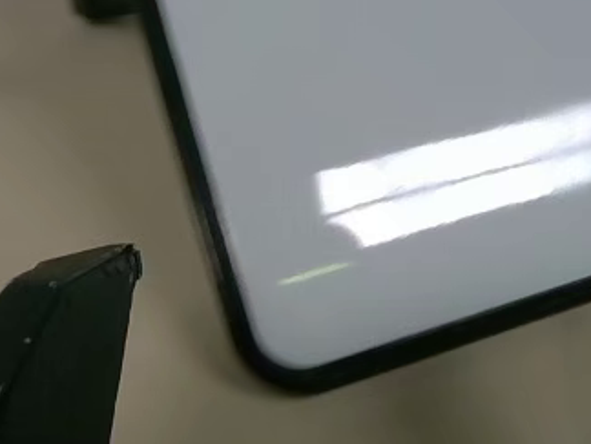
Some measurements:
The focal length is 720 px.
Let me know the depth of the spot at (347, 262). (Unit: m) 0.128
Guess how far the spot at (336, 280) is from the lens. (Unit: m) 0.127
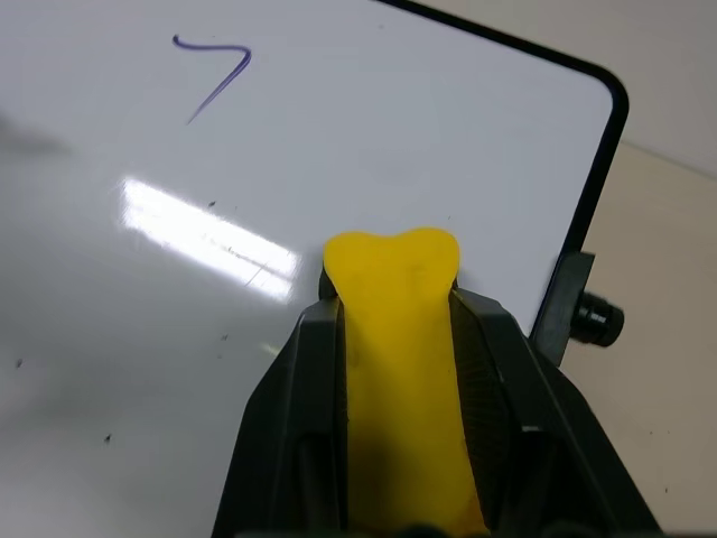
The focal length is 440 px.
Let me know the depth of the spot at (110, 141). (Unit: m) 0.150
Guess how far the spot at (178, 89) is from the lens. (Unit: m) 0.158
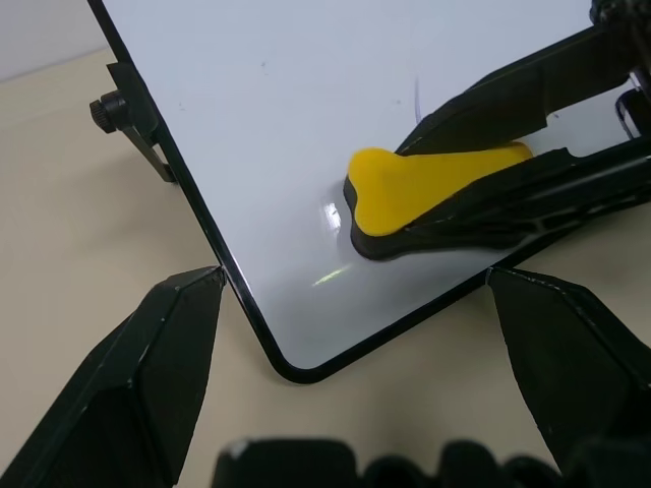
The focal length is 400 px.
Let me know the depth of the spot at (483, 144). (Unit: m) 0.137
Guess how far the spot at (182, 414) is from the lens. (Unit: m) 0.074
